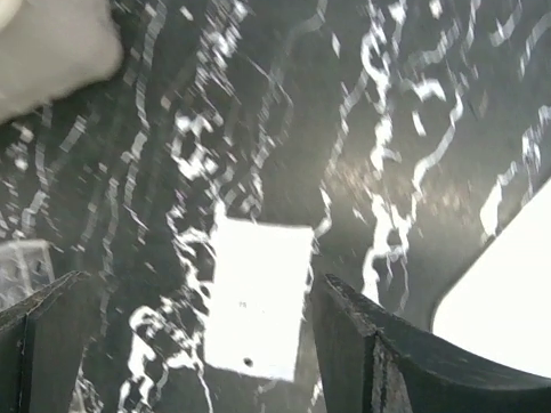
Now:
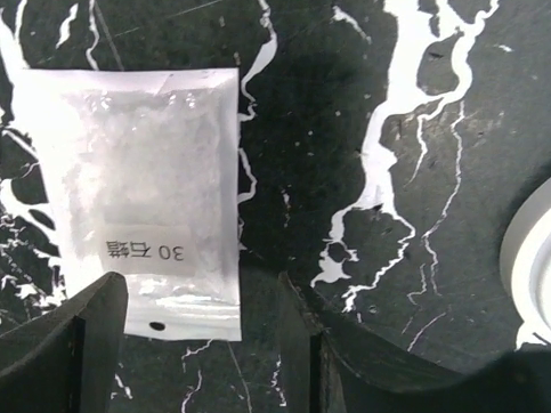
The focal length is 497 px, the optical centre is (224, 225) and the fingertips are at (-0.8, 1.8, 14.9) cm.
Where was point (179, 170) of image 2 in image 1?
[281, 269]
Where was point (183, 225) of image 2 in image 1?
[278, 299]
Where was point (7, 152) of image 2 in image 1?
[201, 254]
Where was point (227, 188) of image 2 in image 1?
[301, 282]
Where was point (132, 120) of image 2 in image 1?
[265, 243]
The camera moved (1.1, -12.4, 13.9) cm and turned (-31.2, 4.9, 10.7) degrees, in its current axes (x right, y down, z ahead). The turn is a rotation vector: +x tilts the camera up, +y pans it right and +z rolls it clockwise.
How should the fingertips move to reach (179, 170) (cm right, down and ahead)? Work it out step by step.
Same point in image 1: (281, 269)
Lens distortion: small
Without the rotation = (281, 269) rotated by (31.2, -4.9, -10.7) degrees = (222, -26)
Parallax in y = -26 - 170 = -196 px
Pixels from centre = -26 - 225 = -251 px
Depth = (focal length × move down - pixels from centre × move ahead) / parallax = (497 × (-12.4) - (-251) × 13.9) / (-196) = (-6162.8 - (-3488.9)) / (-196) = -2673.9 / (-196) = 13.6 cm
Right of the camera = (x - centre x) × depth / focal length = (179 - 224) × 13.6 / 497 = -1.2 cm
Down from the camera = (y - centre y) × depth / focal length = (170 - 225) × 13.6 / 497 = -1.5 cm
From the fingertips = (right, down, depth) - fingertips = (-1.2, -1.5, 13.6) - (-0.8, 1.8, 14.9) = (-0.4, -3.3, -1.3) cm
Between the fingers? no
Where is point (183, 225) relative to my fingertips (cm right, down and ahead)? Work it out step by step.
Same point in image 1: (278, 299)
Lens distortion: small
Without the rotation = (278, 299) rotated by (31.2, -4.9, -10.7) degrees = (224, 10)
Parallax in y = 10 - 225 = -215 px
Pixels from centre = 10 - 225 = -215 px
Depth = (focal length × move down - pixels from centre × move ahead) / parallax = (497 × (-12.4) - (-215) × 13.9) / (-215) = (-6162.8 - (-2988.5)) / (-215) = -3174.3 / (-215) = 14.8 cm
Right of the camera = (x - centre x) × depth / focal length = (183 - 224) × 14.8 / 497 = -1.2 cm
Down from the camera = (y - centre y) × depth / focal length = (225 - 225) × 14.8 / 497 = 0.0 cm
From the fingertips = (right, down, depth) - fingertips = (-1.2, 0.0, 14.8) - (-0.8, 1.8, 14.9) = (-0.4, -1.8, -0.1) cm
Between the fingers? maybe
